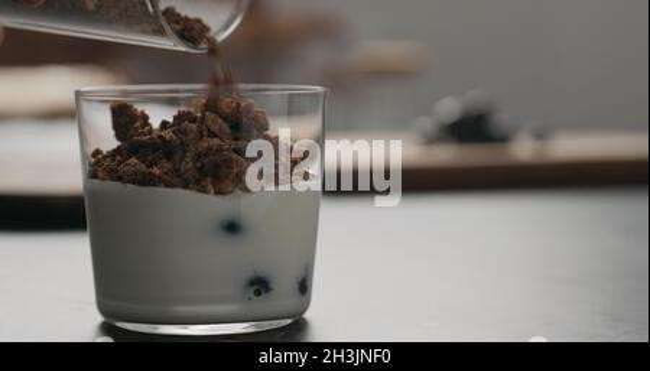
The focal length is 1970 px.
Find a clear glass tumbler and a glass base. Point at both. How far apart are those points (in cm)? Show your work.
Clear glass tumbler: at (201, 230), depth ≈ 65.9 cm
Glass base: at (204, 328), depth ≈ 65.8 cm
Gap across the image ≈ 3.3 cm
Depth gap = 65.9 − 65.8 = 0.1 cm
Total distance = √(gap across the image² + depth gap²) = √(3.3² + 0.1²) = 3.3 cm
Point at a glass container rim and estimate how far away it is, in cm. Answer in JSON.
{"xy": [188, 90], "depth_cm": 67.7}
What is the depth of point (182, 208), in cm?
65.7
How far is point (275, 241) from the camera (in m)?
0.67
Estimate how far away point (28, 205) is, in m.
0.97
